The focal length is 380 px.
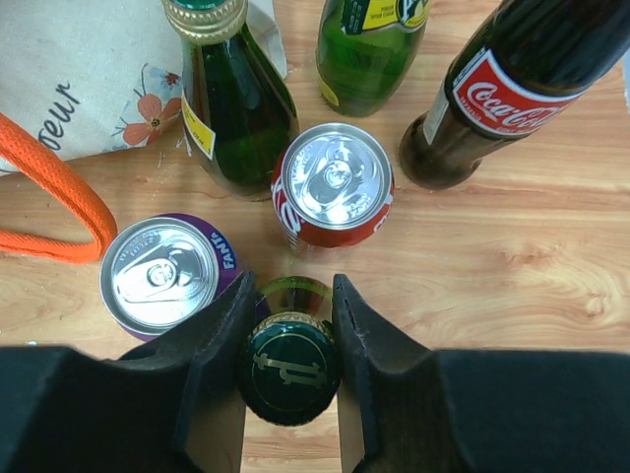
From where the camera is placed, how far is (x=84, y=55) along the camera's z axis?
0.182m

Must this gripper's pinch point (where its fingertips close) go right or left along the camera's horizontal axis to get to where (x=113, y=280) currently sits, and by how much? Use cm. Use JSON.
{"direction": "left", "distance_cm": 8.5}

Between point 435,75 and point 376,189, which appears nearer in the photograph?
point 376,189

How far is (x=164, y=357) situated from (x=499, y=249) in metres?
0.290

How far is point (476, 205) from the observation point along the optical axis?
0.307m

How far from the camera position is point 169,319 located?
17.1 cm

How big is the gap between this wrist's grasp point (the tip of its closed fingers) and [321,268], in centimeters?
14.4

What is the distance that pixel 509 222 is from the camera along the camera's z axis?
0.306 meters

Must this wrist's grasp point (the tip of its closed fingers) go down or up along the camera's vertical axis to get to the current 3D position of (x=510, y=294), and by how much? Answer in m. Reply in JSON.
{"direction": "down", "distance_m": 0.027}

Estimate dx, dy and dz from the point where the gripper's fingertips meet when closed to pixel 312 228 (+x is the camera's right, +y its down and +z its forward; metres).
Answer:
(0.007, -0.022, 0.036)

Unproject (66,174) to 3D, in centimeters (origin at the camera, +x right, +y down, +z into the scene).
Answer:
(-12.0, -2.9, 18.6)

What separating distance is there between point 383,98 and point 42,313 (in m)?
0.297

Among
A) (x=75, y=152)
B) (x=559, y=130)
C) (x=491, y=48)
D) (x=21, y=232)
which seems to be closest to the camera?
(x=491, y=48)

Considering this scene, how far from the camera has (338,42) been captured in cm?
23.1

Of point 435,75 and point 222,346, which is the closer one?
point 222,346

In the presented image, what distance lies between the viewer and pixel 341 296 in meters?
0.117

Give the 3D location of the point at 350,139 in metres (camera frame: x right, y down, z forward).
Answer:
(0.019, -0.047, 0.191)

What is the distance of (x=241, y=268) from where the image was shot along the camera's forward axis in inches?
7.45

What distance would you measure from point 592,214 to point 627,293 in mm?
67

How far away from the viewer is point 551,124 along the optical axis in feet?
1.056

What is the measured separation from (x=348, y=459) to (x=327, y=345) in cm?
2.6

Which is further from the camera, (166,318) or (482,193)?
(482,193)

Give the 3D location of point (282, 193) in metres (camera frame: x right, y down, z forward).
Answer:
(-0.015, -0.020, 0.188)

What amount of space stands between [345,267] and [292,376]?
0.664 feet

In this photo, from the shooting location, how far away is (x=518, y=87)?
0.167 meters

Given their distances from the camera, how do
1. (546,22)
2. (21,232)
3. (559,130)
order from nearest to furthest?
(546,22) < (21,232) < (559,130)

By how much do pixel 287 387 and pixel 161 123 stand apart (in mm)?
200
